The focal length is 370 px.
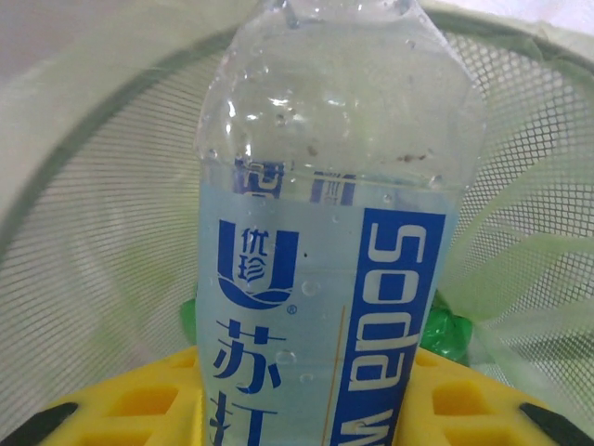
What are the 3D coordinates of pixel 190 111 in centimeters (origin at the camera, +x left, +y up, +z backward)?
(5.2, 5.6, -17.7)

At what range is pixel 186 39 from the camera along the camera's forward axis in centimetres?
15.9

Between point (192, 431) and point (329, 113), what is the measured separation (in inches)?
2.29

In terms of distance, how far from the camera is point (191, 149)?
7.52 inches

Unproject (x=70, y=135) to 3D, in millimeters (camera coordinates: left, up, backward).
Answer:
(93, 37, -149)

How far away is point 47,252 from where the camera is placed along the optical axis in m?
0.153

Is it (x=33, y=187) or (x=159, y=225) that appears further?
(x=159, y=225)

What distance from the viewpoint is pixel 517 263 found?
0.204 m

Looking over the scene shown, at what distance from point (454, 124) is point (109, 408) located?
0.078m

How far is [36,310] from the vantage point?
15.1cm

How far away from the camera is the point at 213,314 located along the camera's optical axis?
6.1cm

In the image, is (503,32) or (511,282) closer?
(503,32)

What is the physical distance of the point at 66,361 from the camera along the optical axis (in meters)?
0.165

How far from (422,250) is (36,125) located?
0.500 ft

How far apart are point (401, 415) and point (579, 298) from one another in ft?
0.483

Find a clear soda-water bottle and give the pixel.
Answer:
(325, 232)

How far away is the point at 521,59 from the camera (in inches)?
5.49

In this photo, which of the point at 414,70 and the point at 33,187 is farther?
the point at 33,187
